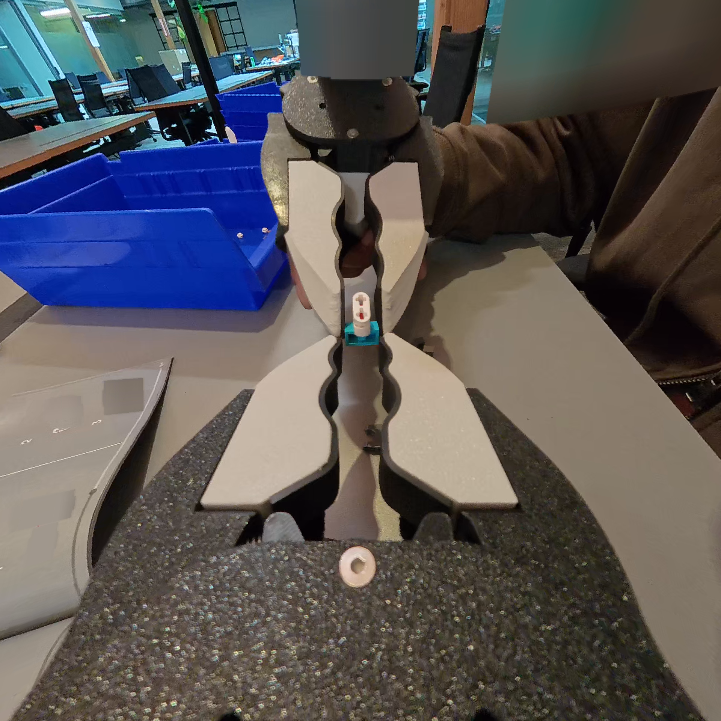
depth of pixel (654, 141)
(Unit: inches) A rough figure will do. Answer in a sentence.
The distance between the lens and pixel (654, 141) is 9 in.
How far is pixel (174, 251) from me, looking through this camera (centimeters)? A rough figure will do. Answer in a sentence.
The estimated depth of pixel (174, 251) from the camera is 25 cm.
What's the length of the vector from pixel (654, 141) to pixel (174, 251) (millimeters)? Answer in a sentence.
The segment joining pixel (654, 141) and pixel (174, 251) has a length of 390 mm.
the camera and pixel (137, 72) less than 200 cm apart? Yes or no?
no
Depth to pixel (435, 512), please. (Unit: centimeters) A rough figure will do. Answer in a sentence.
In this image, the depth of pixel (435, 512) is roughly 7 cm.
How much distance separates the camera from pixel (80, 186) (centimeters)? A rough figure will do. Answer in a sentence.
The range from the camera to pixel (80, 186) is 38 cm.
